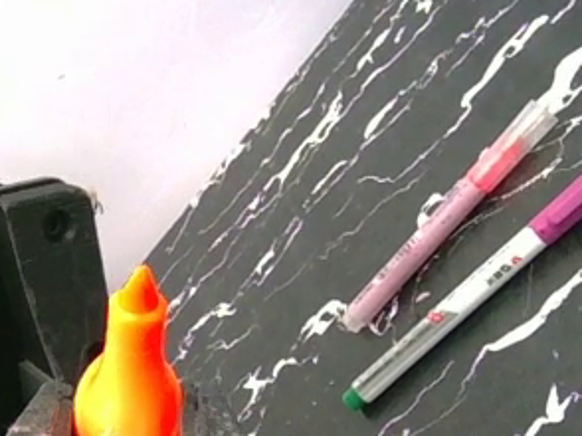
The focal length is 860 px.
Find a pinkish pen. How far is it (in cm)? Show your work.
Pixel: (529, 125)
Opposite edges: (345, 327), (547, 107)
Span in pixels = sqrt((547 - 345)^2 + (327 - 107)^2) = 299 px
True span ≈ 12.1 cm
Depth = focal length * true span / span in pixels = 860 * 12.1 / 299 = 34.8 cm
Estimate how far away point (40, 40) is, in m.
0.625
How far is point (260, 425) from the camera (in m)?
0.412
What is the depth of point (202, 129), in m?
0.664
